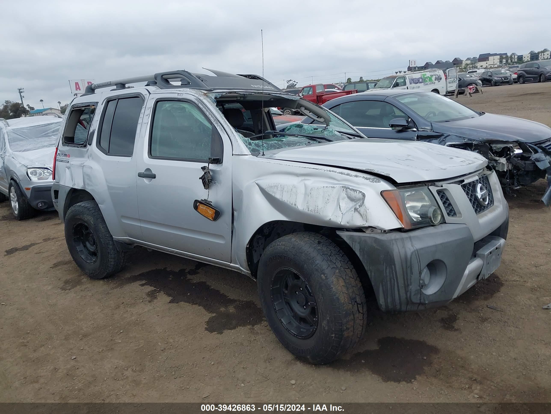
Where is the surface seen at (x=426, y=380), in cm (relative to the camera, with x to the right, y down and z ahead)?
(90, 104, 252)

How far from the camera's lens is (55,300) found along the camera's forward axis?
13.5ft

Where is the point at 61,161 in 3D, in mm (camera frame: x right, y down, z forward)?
(-2354, -504, 4629)

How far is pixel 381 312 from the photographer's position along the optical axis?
132 inches

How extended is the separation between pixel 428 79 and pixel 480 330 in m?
21.7

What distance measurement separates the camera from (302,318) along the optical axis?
2.83 m

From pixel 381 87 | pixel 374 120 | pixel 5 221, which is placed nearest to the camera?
pixel 374 120

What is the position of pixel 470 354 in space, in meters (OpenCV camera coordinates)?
(1.27, 0.96, 2.74)

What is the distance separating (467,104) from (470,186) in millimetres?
20757

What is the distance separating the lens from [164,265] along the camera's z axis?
15.7 ft

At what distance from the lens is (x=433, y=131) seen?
590 centimetres

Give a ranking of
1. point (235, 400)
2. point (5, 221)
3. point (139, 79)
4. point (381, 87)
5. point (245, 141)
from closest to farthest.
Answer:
point (235, 400) → point (245, 141) → point (139, 79) → point (5, 221) → point (381, 87)

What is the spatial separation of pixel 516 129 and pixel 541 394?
14.1 feet

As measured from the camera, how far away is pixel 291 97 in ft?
13.3

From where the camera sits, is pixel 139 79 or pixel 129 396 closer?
pixel 129 396

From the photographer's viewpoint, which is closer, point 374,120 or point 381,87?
point 374,120

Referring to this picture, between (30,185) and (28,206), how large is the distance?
52 centimetres

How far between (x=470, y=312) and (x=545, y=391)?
91 centimetres

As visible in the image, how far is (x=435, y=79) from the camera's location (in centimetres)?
2244

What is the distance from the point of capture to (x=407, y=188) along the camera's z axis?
2477 millimetres

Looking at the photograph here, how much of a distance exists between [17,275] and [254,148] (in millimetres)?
3599

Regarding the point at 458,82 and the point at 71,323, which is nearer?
the point at 71,323

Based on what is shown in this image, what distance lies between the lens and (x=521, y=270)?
12.5 ft
